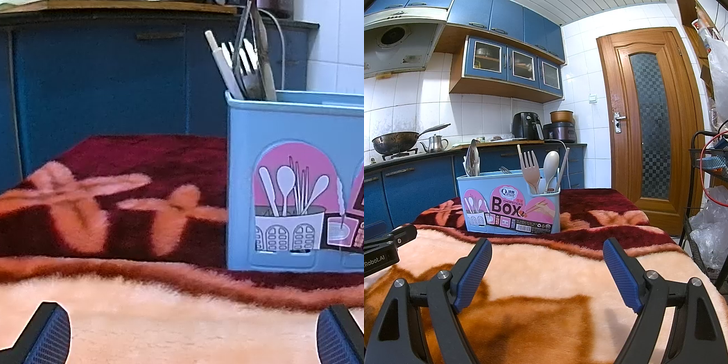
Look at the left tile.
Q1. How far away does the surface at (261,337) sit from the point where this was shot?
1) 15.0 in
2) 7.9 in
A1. 2) 7.9 in

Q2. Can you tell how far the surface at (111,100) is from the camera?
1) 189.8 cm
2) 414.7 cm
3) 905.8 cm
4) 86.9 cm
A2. 4) 86.9 cm

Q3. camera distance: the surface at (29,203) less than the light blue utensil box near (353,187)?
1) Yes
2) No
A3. 2) No

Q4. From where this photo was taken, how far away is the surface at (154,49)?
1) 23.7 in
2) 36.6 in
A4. 2) 36.6 in

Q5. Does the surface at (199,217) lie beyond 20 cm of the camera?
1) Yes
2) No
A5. 1) Yes

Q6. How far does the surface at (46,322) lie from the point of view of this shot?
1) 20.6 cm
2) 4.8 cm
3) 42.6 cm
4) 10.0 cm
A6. 4) 10.0 cm

